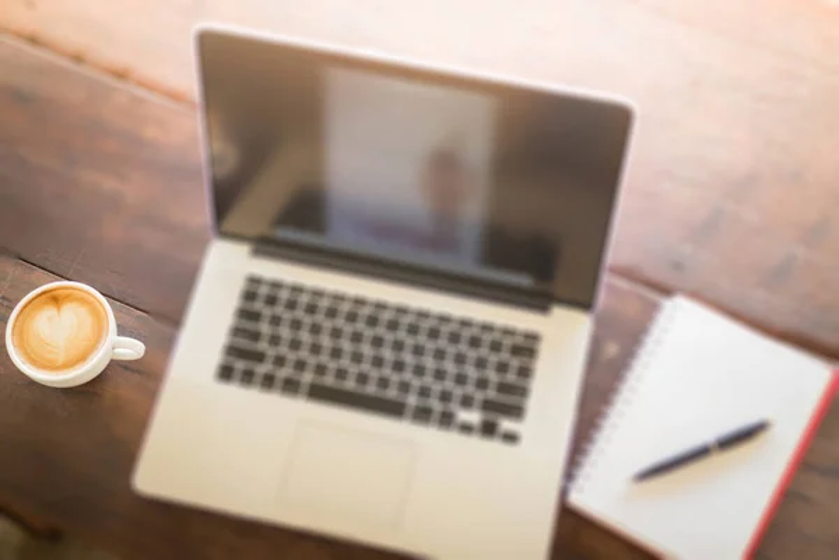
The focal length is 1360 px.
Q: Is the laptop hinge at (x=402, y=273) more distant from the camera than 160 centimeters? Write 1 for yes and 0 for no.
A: 0
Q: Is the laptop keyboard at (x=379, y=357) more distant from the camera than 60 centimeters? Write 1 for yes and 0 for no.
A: 1
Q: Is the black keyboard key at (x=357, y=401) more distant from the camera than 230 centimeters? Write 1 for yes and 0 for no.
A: 0
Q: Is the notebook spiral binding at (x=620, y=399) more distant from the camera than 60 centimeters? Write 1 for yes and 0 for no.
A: 1
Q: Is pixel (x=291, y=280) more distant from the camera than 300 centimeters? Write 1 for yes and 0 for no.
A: 0
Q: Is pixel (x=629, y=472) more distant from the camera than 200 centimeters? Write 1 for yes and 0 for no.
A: 0
